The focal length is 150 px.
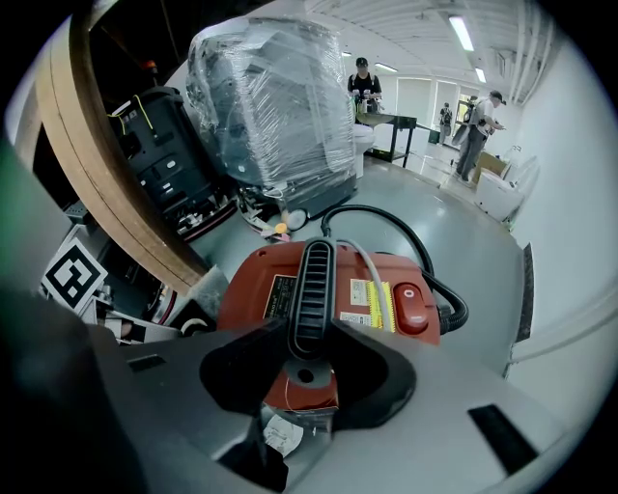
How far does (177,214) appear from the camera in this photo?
762 mm

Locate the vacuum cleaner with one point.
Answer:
[382, 288]

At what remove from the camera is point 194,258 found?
1.865ft

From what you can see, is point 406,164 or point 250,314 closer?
point 250,314

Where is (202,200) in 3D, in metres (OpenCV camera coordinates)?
(-0.735, -0.332, 0.839)

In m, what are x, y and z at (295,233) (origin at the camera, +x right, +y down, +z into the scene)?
(-0.077, -0.082, 0.817)

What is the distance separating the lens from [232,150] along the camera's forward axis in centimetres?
54.9

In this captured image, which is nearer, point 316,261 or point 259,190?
point 316,261

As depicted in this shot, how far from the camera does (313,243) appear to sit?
13.5cm

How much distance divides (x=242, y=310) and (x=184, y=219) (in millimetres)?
1090

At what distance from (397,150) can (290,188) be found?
1851 mm

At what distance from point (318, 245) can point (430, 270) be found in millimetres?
679

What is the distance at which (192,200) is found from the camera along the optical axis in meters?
0.79

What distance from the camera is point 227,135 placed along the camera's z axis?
1.593 feet

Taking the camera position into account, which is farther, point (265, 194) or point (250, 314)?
point (265, 194)

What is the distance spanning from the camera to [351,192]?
0.93m

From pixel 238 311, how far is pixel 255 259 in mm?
59

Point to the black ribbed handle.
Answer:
(311, 280)

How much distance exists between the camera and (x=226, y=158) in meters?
0.64
